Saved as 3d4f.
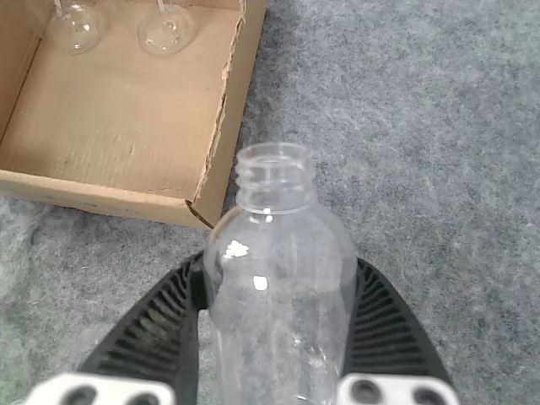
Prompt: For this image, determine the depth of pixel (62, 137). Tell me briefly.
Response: Close to 24.4 centimeters.

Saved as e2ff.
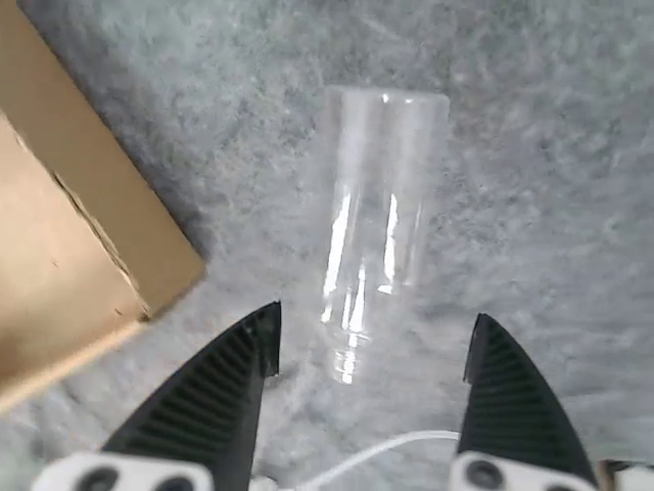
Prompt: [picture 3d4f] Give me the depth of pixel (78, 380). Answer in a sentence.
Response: The camera is 7.4 centimeters from pixel (78, 380).

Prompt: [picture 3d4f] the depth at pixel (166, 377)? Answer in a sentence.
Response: Pixel (166, 377) sits about 8.1 centimeters away.

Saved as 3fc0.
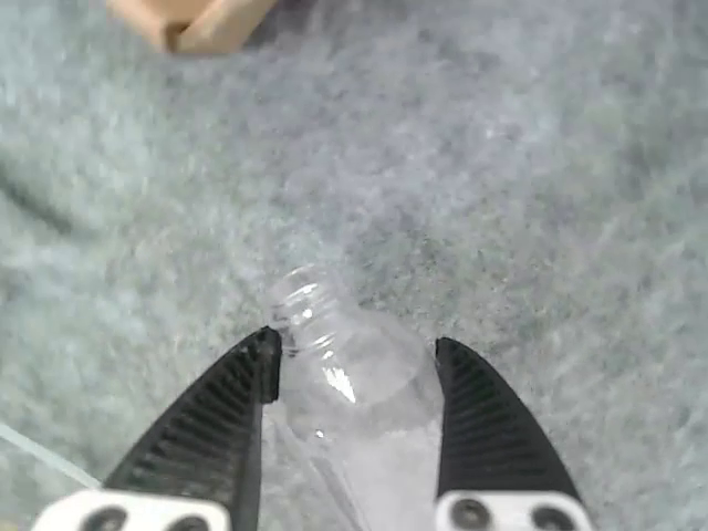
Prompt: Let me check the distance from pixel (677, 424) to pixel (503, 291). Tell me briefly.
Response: 8.2 centimeters or so.

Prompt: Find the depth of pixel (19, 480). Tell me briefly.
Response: Maybe 16.6 centimeters.

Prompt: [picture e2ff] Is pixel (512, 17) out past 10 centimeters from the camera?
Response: Yes

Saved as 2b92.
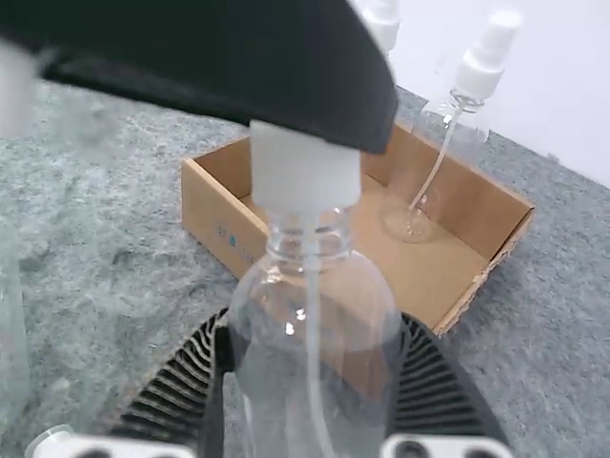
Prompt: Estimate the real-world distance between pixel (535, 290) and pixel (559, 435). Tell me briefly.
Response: About 10.0 centimeters apart.

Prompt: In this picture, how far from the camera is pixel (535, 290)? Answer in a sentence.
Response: I'd estimate 29.7 centimeters.

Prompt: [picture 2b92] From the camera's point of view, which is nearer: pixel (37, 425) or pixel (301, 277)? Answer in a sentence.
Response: Pixel (301, 277) is closer to the camera.

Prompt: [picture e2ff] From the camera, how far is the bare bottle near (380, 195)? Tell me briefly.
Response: Roughly 18.5 centimeters from the viewpoint.

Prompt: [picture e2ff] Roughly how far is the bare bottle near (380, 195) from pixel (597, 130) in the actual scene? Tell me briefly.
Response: Roughly 8.1 centimeters.

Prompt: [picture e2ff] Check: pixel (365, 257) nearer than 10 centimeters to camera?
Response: No

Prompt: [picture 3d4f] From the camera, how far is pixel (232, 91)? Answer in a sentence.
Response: It's roughly 19.5 centimeters from the lens.

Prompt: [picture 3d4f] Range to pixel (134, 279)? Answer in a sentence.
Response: It's 21.4 centimeters away.

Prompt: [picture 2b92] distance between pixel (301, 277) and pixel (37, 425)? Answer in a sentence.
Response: It comes to 16.0 centimeters.

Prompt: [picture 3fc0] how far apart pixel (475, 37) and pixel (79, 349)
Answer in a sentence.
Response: The distance is about 14.5 centimeters.

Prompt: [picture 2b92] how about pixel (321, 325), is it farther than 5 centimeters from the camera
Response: Yes

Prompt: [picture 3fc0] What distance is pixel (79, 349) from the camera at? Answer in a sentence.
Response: It's about 15.1 centimeters away.

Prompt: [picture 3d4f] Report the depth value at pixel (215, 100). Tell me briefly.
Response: Estimated at 24.1 centimeters.

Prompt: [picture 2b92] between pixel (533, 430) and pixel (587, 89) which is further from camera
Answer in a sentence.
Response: That's pixel (587, 89).

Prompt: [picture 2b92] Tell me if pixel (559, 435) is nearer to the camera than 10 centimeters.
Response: No

